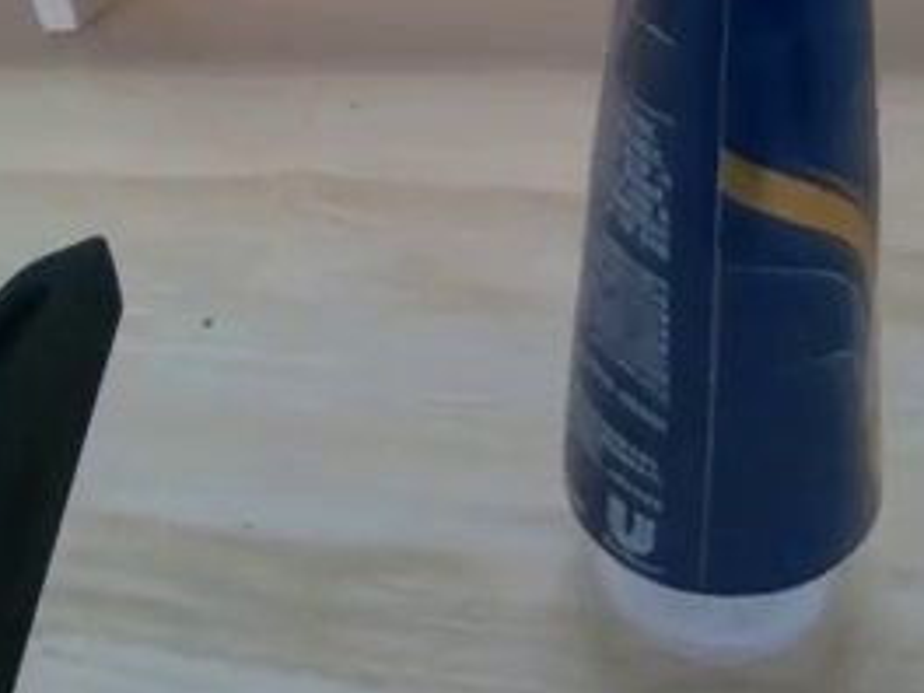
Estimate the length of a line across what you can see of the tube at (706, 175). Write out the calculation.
Physical span: about 3.6 cm
Edges: (589, 175), (880, 175)
Apparent span = 880 - 589 = 291 px
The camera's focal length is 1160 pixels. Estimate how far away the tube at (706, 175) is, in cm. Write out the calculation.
Distance from the camera = focal length * physical span / apparent span = 1160 * 3.6 / 291 = 14.4 cm
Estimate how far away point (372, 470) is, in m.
0.260
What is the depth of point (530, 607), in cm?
22.8
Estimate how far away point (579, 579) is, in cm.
23.2
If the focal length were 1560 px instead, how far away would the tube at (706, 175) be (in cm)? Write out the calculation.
Distance from the camera = focal length * physical span / apparent span = 1560 * 3.6 / 291 = 19.3 cm
